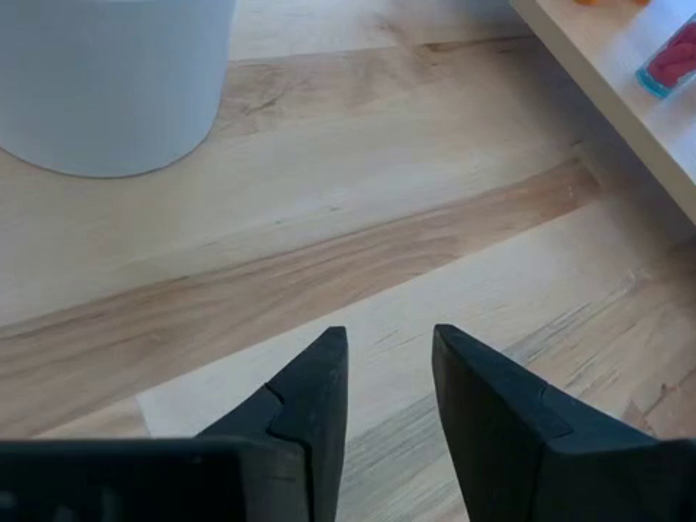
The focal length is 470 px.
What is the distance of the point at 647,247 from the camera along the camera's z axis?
25.9 centimetres

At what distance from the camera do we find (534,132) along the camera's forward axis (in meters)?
0.273

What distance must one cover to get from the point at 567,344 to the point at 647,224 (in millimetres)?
113

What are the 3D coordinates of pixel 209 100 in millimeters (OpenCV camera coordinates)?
(-52, -60, 176)

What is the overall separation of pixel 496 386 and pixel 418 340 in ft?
0.361

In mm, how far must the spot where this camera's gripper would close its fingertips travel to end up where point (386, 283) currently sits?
81

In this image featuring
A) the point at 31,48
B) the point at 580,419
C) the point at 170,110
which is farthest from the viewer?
the point at 170,110

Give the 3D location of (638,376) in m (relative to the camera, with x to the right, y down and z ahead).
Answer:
(0.133, 0.053, 0.213)

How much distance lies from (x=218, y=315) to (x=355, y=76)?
0.490ft

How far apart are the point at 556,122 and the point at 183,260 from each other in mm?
236

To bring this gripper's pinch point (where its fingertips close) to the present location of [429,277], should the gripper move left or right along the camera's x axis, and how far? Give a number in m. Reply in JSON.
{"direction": "right", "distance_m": 0.025}

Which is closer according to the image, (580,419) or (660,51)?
(580,419)

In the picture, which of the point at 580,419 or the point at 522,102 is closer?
the point at 580,419

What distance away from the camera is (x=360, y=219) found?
20.1 cm

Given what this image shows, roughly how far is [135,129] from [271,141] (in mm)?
63

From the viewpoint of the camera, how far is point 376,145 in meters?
0.224

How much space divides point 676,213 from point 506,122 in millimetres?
120

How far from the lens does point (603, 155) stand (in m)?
0.286

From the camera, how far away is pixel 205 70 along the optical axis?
0.158 metres

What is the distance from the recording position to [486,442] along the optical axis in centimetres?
7.4

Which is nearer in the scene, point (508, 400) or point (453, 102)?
point (508, 400)

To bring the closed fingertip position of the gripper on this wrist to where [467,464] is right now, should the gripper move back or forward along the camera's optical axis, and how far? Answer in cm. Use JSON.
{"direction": "back", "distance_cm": 2.6}

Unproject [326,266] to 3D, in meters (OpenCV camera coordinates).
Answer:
(-0.008, 0.002, 0.184)

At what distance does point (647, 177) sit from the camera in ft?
0.958

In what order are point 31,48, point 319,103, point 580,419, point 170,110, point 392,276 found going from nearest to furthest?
point 580,419
point 31,48
point 170,110
point 392,276
point 319,103

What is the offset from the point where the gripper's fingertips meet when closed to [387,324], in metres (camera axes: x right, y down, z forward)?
(0.006, 0.004, 0.072)

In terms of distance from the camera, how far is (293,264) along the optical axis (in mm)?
179
